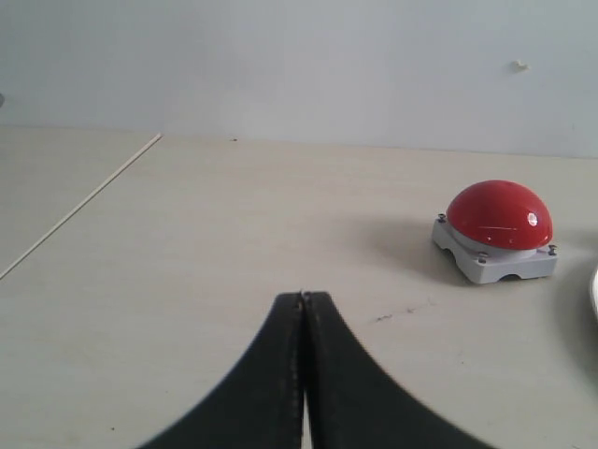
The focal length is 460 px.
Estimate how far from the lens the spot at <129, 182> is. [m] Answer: 0.63 metres
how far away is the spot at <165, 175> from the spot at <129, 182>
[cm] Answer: 5 centimetres
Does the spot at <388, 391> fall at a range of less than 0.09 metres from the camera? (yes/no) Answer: yes
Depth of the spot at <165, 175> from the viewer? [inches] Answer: 25 inches
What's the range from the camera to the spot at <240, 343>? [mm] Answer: 372 millimetres
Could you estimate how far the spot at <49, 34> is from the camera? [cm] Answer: 71 centimetres
